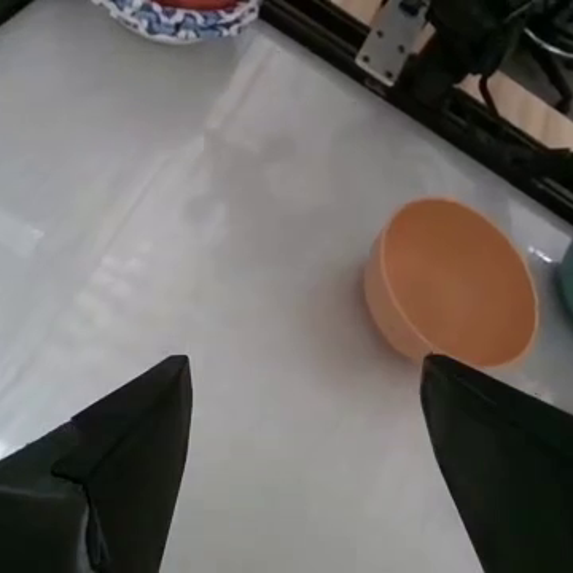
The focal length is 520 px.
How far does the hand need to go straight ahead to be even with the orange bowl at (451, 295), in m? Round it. Approx. 0.34 m.
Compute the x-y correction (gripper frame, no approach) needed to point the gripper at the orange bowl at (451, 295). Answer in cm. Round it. Move the gripper 16 cm right and 10 cm down.
